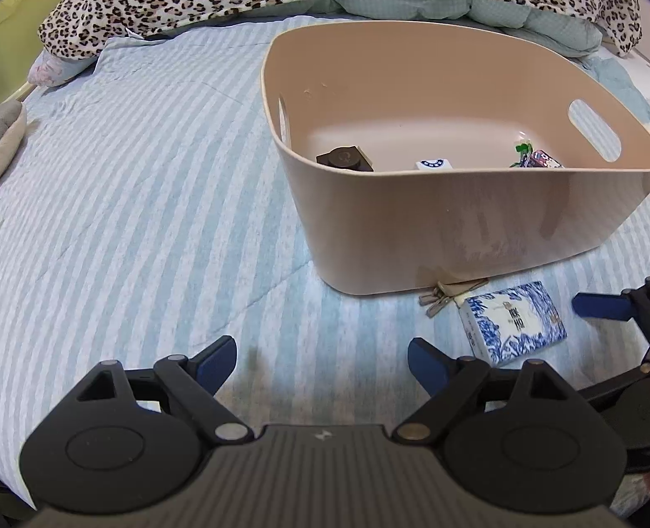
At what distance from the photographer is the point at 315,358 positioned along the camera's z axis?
0.591 feet

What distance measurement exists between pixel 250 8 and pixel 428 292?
0.64m

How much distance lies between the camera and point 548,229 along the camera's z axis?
0.464 ft

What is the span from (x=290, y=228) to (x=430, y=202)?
0.13 metres

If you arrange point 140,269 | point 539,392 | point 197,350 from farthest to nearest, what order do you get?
1. point 140,269
2. point 197,350
3. point 539,392

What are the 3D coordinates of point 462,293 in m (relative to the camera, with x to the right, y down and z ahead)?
(0.092, 0.019, 0.193)

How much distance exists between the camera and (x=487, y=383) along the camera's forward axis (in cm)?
8.4

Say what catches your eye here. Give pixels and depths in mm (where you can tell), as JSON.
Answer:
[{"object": "blue-and-white striped bedsheet", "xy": [148, 194], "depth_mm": 252}, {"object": "bed", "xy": [135, 211], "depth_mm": 243}, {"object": "pale green quilt", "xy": [531, 16]}]

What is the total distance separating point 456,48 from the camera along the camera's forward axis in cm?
22.2

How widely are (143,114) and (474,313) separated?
431mm

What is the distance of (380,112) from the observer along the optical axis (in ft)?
0.91

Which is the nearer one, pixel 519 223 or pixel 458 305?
pixel 519 223

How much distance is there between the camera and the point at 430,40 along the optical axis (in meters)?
0.22

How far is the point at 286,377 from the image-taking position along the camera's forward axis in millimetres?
175

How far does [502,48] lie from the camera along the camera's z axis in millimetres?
216

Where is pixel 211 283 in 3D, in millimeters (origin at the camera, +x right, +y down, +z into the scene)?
(-79, 14, 207)

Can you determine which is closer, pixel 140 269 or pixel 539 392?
pixel 539 392

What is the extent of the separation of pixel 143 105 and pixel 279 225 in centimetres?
31.5
